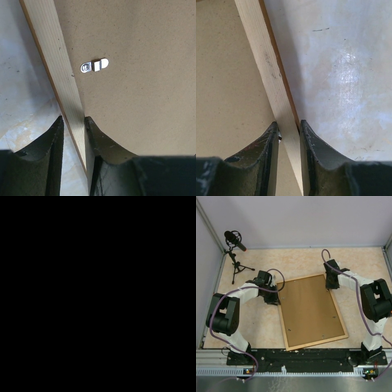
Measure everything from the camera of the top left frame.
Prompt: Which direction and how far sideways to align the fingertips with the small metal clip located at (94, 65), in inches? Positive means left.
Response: -0.6

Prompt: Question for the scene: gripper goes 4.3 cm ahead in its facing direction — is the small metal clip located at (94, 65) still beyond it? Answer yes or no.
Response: no

